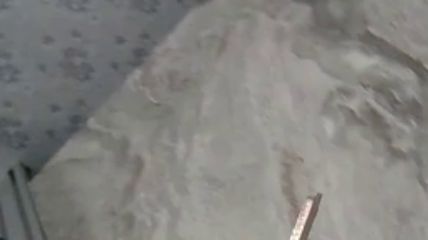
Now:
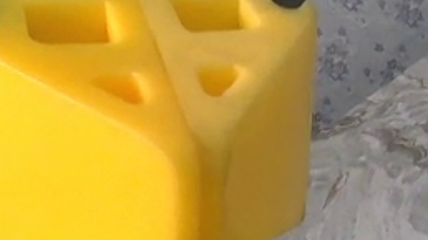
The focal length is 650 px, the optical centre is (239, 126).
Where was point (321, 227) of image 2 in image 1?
[215, 80]
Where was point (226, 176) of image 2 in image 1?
moved
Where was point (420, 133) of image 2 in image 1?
out of view
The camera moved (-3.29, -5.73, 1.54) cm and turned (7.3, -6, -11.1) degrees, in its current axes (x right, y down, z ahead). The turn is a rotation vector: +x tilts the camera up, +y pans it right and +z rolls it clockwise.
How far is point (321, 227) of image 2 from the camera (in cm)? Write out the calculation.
In image 1: (215, 80)
Lens distortion: small
Corrected for the turn = (215, 80) rotated by (-7.3, 6, 11.1) degrees = (284, 165)
Parallax in y = 165 - 227 = -62 px
Pixels from centre = 165 - 126 = 39 px
Depth = (focal length · move down - pixels from centre · move ahead) / parallax = (650 · (-5.73) - 39 · 1.54) / (-62) = (-3724.5 - 60.06) / (-62) = -3784.56 / (-62) = 61.0 cm
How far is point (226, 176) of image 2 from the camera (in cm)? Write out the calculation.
In image 1: it moved, so can't triangulate
Estimated depth ≈ 6.8 cm
